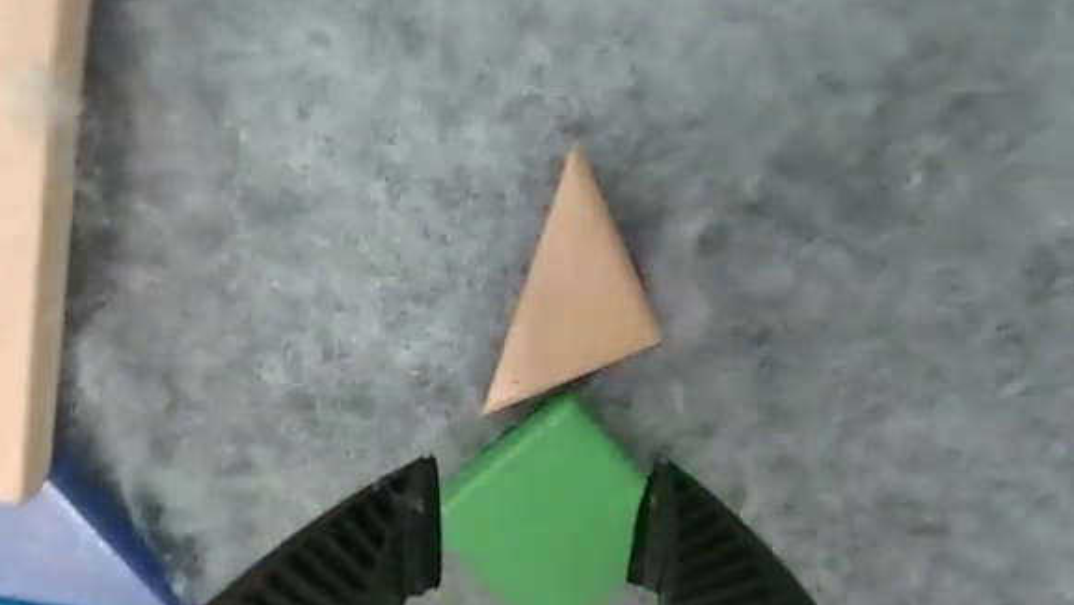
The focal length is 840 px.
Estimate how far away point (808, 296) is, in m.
0.148
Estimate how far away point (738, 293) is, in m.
0.148
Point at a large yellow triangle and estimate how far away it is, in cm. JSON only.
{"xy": [583, 315], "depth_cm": 14.3}
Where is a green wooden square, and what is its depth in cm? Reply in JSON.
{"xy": [540, 512], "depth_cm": 15.1}
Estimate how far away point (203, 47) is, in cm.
13.6
